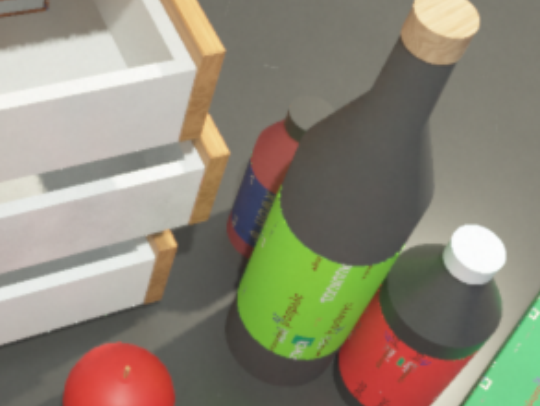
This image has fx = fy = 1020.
The depth of the bottle at pixel (421,327) is 58.6 centimeters.
Between the box at pixel (518,390) and point (386,120), the more distant from the lens is the box at pixel (518,390).
The distance between the lens and point (142,95) is 48.1 centimeters.
